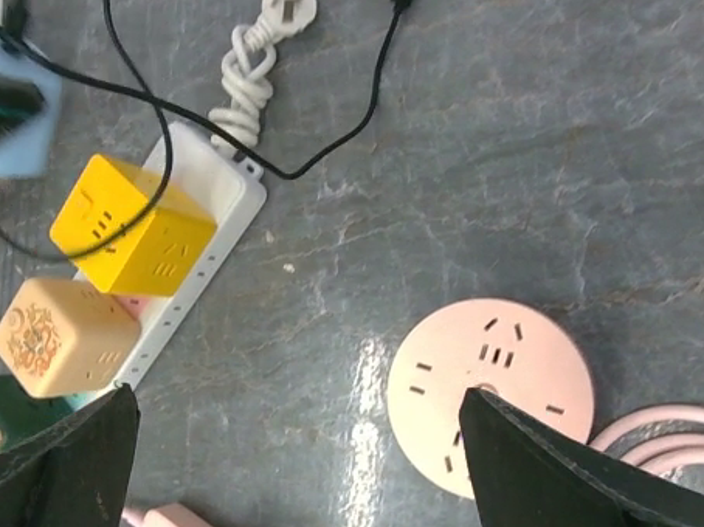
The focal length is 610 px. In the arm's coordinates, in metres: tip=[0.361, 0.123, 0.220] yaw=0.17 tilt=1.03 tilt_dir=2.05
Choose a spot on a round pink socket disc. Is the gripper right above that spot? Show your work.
Round pink socket disc: pixel (498, 346)
Where the gripper would land: (470, 385)
Error right in the picture ≈ 0.021 m
Error up in the picture ≈ 0.020 m
Picture right, in the arm's axes = (cos(yaw), sin(yaw)) = (cos(0.17), sin(0.17)) = (0.986, 0.169)
Picture up, in the arm's axes = (-sin(yaw), cos(yaw)) = (-0.169, 0.986)
Move = error right · picture right + error up · picture up = 0.021 · (0.986, 0.169) + 0.020 · (-0.169, 0.986) = (0.017, 0.023) m
Goal = tip + move = (0.361, 0.123) + (0.017, 0.023) = (0.378, 0.146) m
Distance to move = √(0.017² + 0.023²) = 0.029 m
Lined up (within 0.02 m)? 0.029 ≥ 0.02, so no
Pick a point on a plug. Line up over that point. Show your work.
Plug: pixel (287, 2)
Where the gripper would land: (470, 385)
Error right in the picture ≈ -0.093 m
Error up in the picture ≈ 0.228 m
Picture right, in the arm's axes = (cos(yaw), sin(yaw)) = (cos(0.17), sin(0.17)) = (0.986, 0.169)
Picture up, in the arm's axes = (-sin(yaw), cos(yaw)) = (-0.169, 0.986)
Move = error right · picture right + error up · picture up = -0.093 · (0.986, 0.169) + 0.228 · (-0.169, 0.986) = (-0.130, 0.209) m
Goal = tip + move = (0.361, 0.123) + (-0.130, 0.209) = (0.231, 0.332) m
Distance to move = √((-0.130)² + 0.209²) = 0.246 m
Lined up before the move (within 0.02 m)? 0.246 ≥ 0.02, so no
